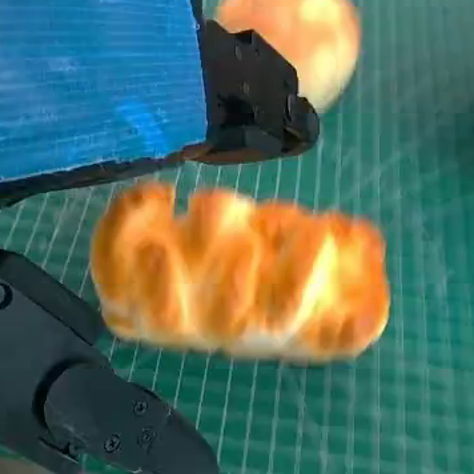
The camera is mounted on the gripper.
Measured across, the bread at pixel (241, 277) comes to 2.4 inches.
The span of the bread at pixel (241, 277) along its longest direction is 4.2 inches.
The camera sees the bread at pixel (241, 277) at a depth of 7.2 inches.
